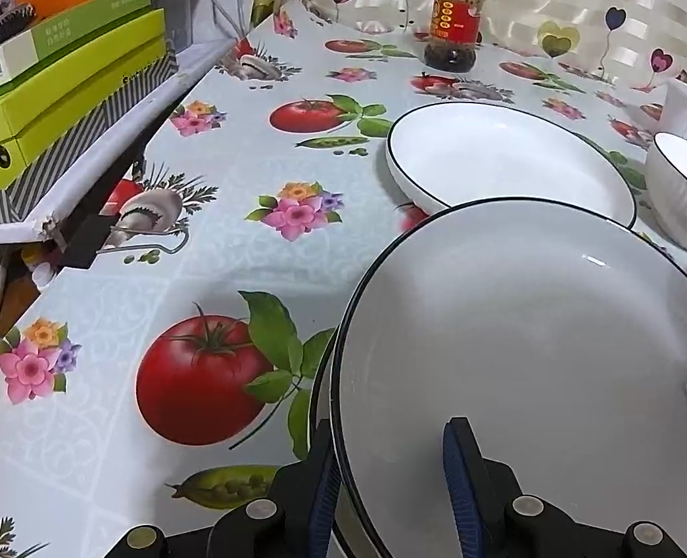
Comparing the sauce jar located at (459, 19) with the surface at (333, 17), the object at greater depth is the surface at (333, 17).
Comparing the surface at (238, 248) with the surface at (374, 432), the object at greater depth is the surface at (238, 248).
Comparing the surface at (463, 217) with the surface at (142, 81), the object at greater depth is the surface at (142, 81).
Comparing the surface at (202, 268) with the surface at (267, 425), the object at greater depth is the surface at (202, 268).
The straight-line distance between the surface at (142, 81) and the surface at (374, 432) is 48.3 cm.
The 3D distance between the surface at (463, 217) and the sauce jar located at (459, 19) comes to 37.9 cm.
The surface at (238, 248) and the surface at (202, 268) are 2.4 cm apart.
